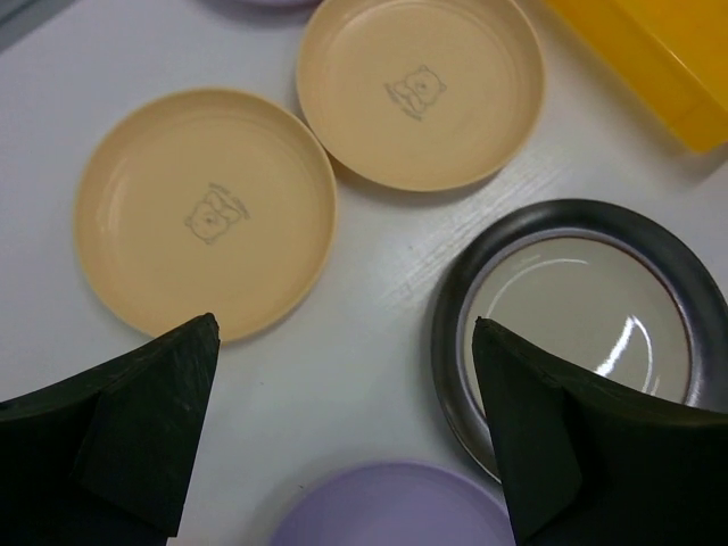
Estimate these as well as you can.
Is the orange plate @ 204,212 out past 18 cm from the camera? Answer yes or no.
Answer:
yes
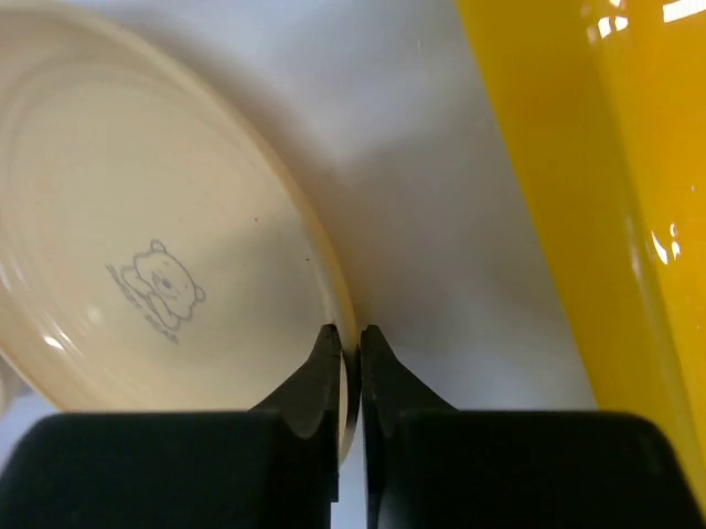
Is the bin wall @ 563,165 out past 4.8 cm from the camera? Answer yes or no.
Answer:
yes
